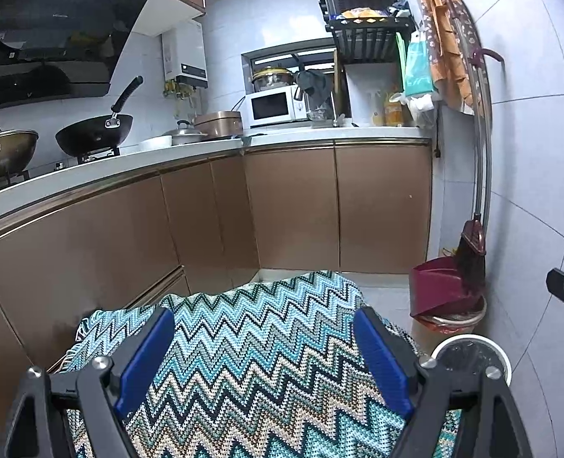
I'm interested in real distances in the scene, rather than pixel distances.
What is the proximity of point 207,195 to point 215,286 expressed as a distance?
1.206 feet

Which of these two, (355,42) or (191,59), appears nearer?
(355,42)

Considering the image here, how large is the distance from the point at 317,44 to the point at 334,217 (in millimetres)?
1294

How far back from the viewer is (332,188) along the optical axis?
3.882 ft

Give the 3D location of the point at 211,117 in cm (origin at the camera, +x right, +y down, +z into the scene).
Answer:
(-43.3, -71.0, 147.5)

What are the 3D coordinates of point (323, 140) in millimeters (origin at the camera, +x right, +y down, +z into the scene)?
(193, -403, 1115)

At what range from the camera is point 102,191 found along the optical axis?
1.661ft

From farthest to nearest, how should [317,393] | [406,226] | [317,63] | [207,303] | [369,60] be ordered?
[317,63] > [369,60] > [406,226] > [207,303] > [317,393]

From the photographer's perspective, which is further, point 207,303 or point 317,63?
point 317,63

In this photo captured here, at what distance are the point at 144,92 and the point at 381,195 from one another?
143.4 centimetres

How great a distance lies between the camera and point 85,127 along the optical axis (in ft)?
2.00

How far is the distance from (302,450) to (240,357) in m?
0.18

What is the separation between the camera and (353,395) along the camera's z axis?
0.887 feet

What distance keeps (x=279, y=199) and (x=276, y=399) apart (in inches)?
41.81

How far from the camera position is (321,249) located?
130.8 cm

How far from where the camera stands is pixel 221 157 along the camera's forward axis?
105.6 cm

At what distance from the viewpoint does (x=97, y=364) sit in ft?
0.20

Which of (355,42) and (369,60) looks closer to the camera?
(355,42)

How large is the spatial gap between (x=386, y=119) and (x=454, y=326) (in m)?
1.26

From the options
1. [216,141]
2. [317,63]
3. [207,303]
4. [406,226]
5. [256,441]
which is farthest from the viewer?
[317,63]

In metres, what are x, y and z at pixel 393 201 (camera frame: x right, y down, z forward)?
(0.520, -0.130, 1.118)

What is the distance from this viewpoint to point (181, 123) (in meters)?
1.33

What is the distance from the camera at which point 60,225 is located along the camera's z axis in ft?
1.29
